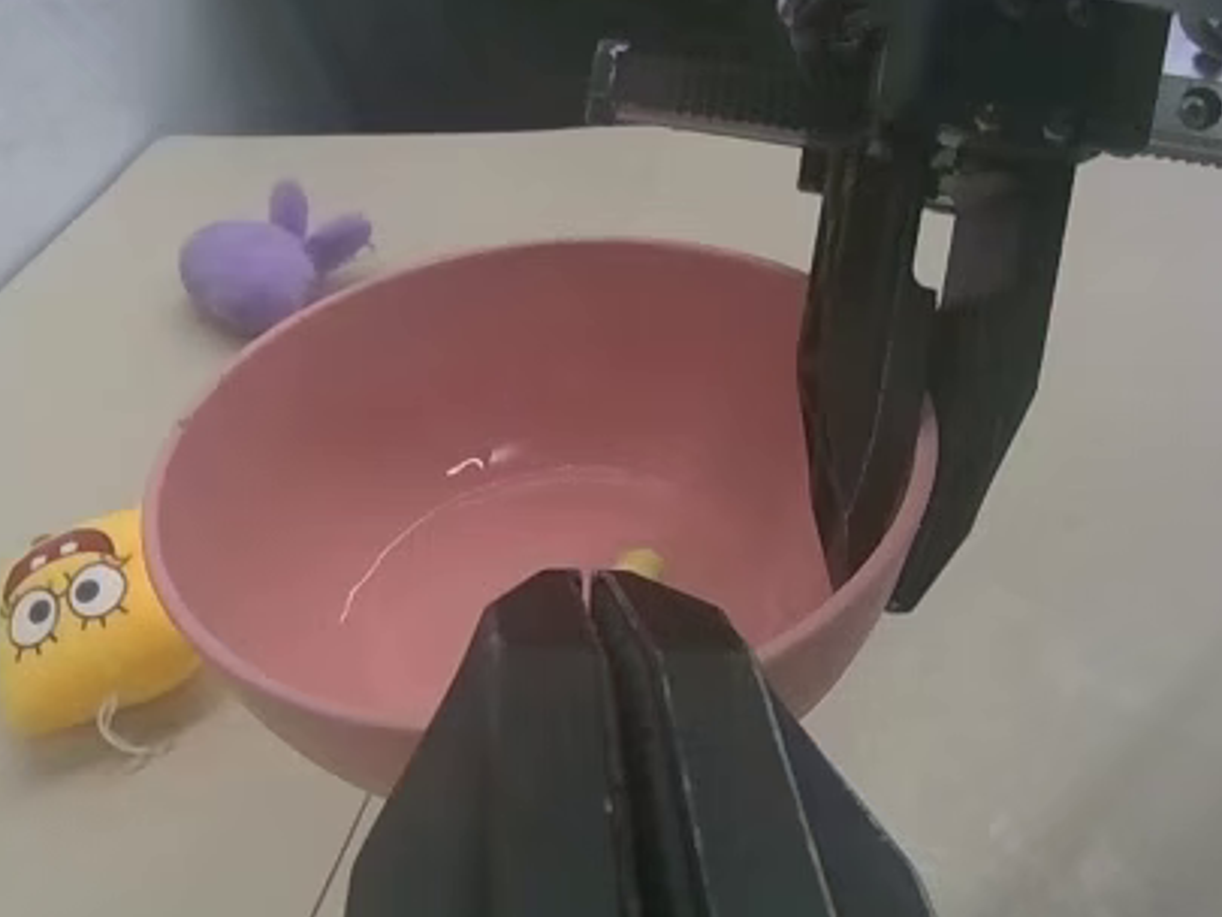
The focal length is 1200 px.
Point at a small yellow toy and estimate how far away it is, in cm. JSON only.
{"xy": [89, 640], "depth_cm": 37.4}
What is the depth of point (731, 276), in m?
0.214
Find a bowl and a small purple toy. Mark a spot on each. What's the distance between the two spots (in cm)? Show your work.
Bowl: pixel (478, 420), depth: about 24.1 cm
Small purple toy: pixel (248, 276), depth: about 57.2 cm
Offset in the image plane: about 15.6 cm
Depth offset = 57.2 - 24.1 = 33.1 cm
Distance = sqrt(offset in the image plane^2 + depth offset^2) = sqrt(15.6^2 + 33.1^2) = 36.6 cm
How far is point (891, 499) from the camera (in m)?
0.179
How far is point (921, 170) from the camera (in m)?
0.169
